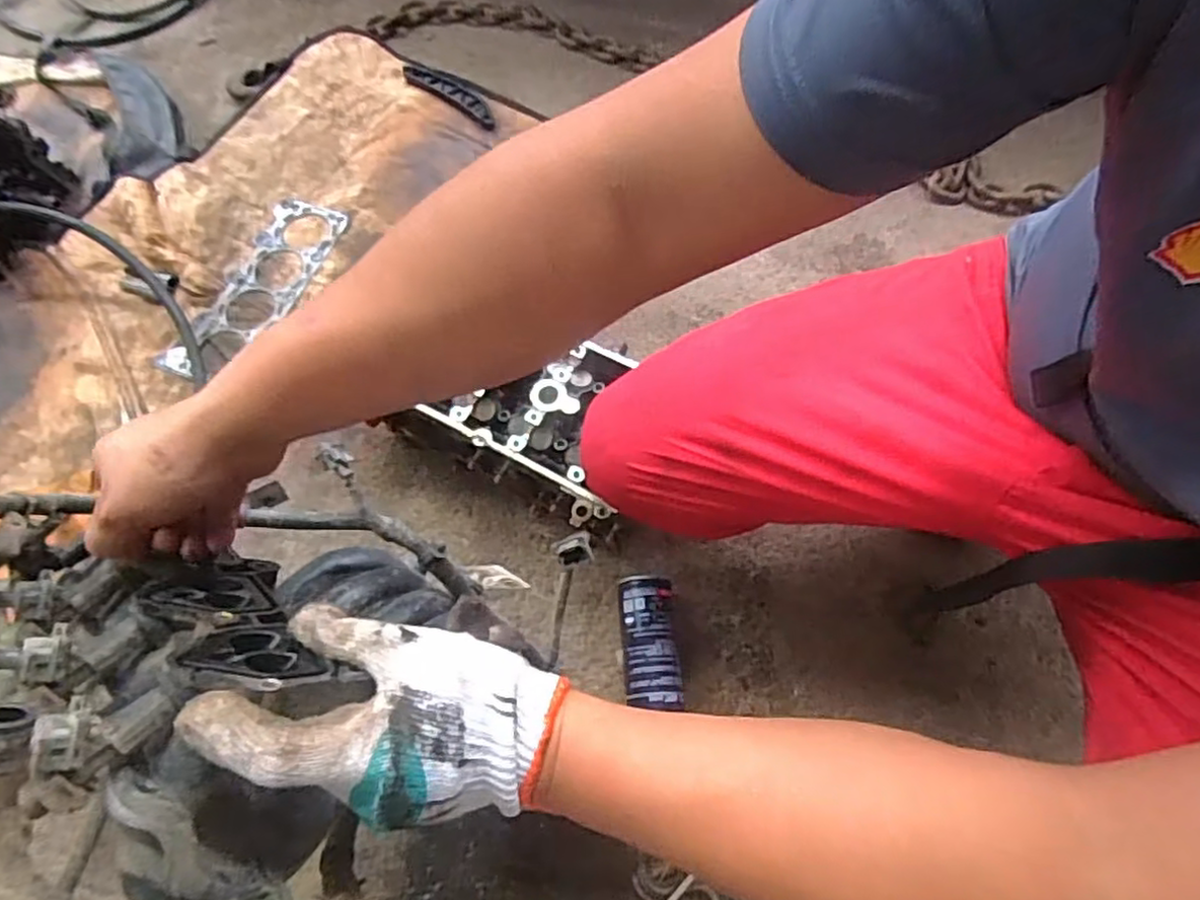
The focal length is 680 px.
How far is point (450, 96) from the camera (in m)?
1.119
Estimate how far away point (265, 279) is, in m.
0.977
